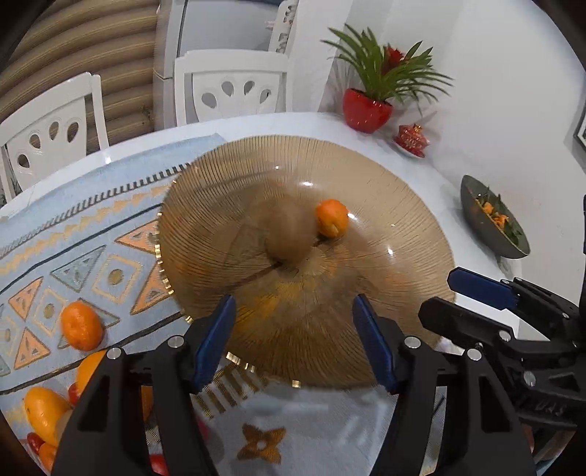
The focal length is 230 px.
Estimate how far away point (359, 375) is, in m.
0.12
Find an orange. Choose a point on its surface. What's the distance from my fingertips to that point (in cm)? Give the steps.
Where the fingertips would meet: at (293, 300), depth ≈ 13.1 cm
Orange: at (330, 212), depth ≈ 23.7 cm
Ahead = object depth - fingertip depth = 23.7 - 13.1 = 10.6 cm
Right of the fingertips ≈ 3.9 cm
Down from the fingertips ≈ -6.5 cm
Distance = √(ahead² + right² + down²) = √(10.6² + 3.9² + (-6.5)²) = 13.0 cm
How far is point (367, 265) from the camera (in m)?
0.25
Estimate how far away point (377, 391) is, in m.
0.16
